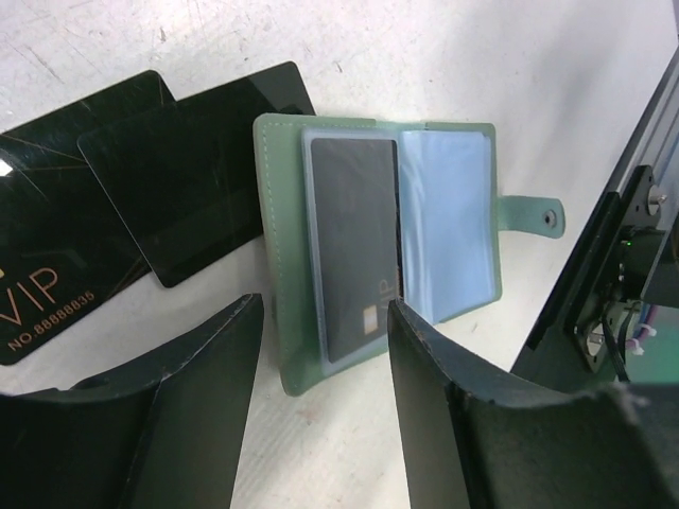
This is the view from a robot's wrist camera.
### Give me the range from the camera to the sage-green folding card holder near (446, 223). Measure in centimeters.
Roughly 21.0cm from the viewpoint.

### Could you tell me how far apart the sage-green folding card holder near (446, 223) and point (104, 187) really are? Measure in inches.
Approximately 6.0in.

